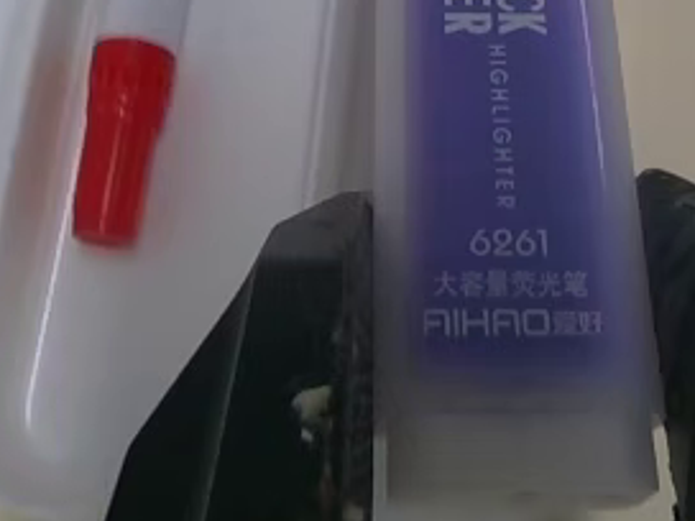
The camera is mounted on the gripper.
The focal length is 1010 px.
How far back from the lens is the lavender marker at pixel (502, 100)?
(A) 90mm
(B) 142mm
A

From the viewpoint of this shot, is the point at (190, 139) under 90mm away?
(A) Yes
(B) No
B

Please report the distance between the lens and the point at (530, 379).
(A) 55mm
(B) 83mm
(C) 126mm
B

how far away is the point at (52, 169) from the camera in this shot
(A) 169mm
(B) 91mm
A

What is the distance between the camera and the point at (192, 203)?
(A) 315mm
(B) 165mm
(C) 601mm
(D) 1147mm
B

